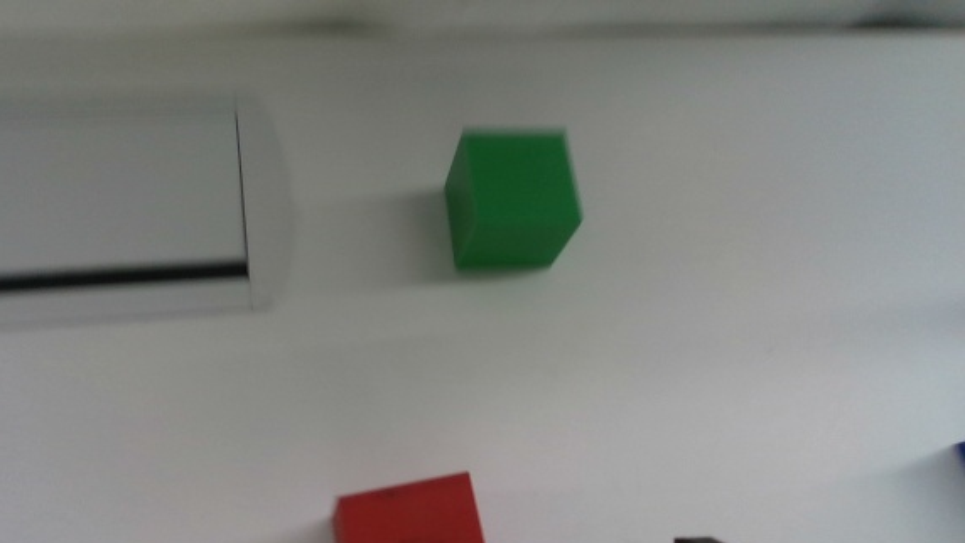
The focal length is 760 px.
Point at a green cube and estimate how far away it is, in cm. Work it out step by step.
Pixel: (510, 188)
Edge pixels: (513, 132), (513, 267)
Apparent size = 267 − 132 = 135 px
Real size ≈ 6.6 cm
Distance = focal length × real size / apparent size = 760 × 6.6 / 135 = 37.2 cm
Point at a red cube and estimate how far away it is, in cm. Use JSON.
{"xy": [409, 528], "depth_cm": 27.4}
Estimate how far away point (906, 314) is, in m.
0.40
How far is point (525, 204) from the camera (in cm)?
35.3
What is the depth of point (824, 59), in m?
0.46
